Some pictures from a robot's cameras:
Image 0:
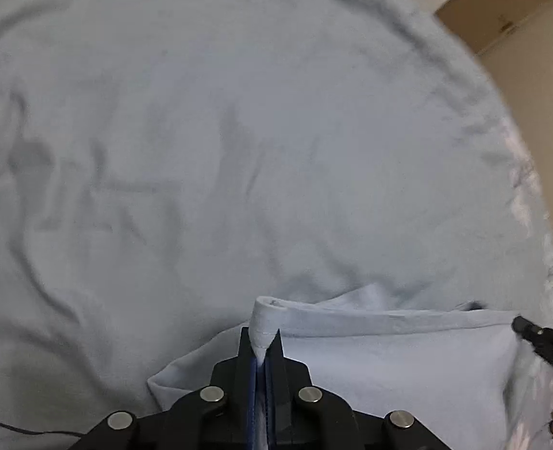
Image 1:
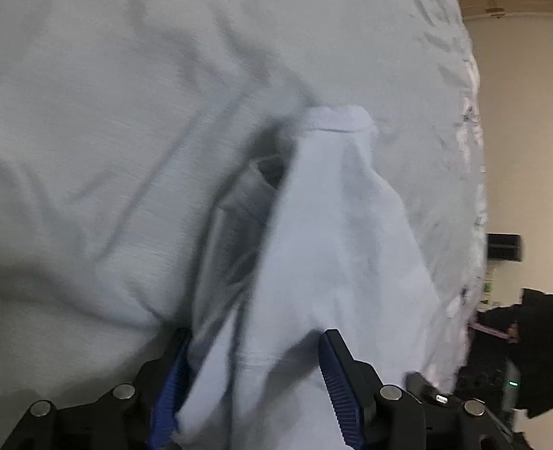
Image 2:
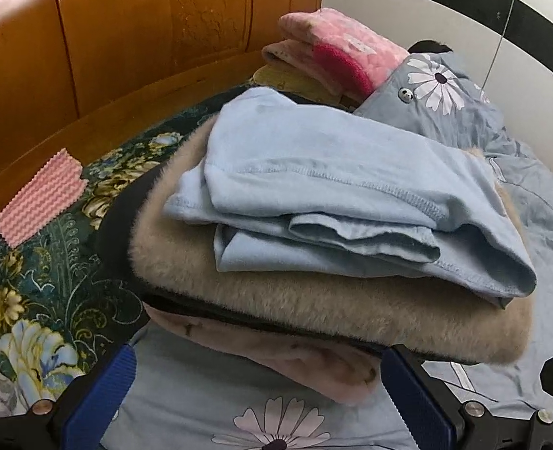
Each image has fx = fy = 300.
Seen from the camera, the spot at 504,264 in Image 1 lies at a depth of 126 centimetres.
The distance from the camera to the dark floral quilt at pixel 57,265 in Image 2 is 39 centimetres.
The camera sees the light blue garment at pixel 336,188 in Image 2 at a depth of 17 centimetres.
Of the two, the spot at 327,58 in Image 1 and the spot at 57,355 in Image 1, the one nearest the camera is the spot at 57,355 in Image 1.
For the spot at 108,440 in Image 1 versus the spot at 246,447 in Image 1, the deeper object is the spot at 246,447 in Image 1.
